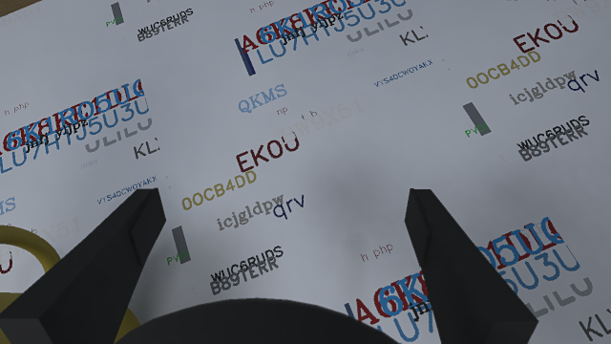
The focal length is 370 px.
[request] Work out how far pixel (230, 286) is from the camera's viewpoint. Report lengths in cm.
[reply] 24.0
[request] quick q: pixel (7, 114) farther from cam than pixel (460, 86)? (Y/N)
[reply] Y
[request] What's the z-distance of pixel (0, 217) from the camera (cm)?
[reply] 27.7
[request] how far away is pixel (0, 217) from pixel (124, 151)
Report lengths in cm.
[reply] 10.2
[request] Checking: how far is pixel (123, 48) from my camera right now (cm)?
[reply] 31.6
